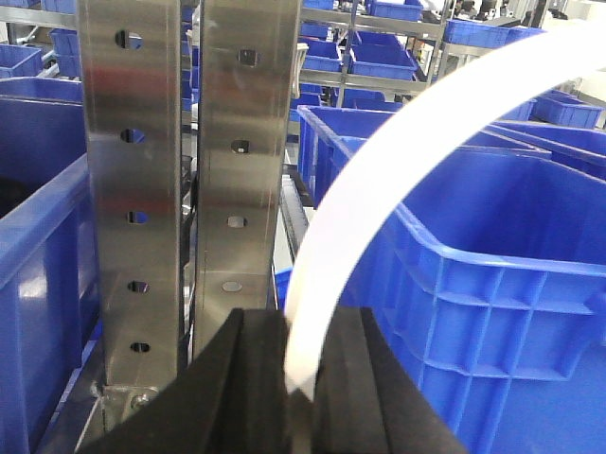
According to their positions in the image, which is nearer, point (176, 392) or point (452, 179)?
point (176, 392)

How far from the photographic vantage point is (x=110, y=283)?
0.285 metres

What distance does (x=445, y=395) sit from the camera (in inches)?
12.00

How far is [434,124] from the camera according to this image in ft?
0.280

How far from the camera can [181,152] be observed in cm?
25.4

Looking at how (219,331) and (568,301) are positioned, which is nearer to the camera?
(219,331)

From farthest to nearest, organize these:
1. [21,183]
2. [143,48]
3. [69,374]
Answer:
[21,183]
[69,374]
[143,48]

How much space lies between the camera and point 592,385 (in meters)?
0.304

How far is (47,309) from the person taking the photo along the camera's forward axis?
0.278 metres

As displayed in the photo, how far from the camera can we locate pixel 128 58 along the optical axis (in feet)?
0.751

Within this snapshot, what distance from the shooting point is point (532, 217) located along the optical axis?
24.63 inches

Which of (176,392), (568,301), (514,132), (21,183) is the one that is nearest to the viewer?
(176,392)

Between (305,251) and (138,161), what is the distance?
0.588ft

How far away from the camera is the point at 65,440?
29.2cm

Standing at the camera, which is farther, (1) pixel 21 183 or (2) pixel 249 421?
(1) pixel 21 183

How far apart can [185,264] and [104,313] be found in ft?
0.219

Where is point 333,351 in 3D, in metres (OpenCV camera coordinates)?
(0.008, 0.028, 0.090)

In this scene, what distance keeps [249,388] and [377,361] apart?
2.4cm

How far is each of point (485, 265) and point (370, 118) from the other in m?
0.785

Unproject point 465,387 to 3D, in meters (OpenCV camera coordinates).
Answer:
(0.110, 0.115, 0.297)

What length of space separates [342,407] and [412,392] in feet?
0.044

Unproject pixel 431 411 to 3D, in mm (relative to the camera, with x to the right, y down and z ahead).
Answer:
(22, 33, 75)

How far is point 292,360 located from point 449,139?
5.2cm
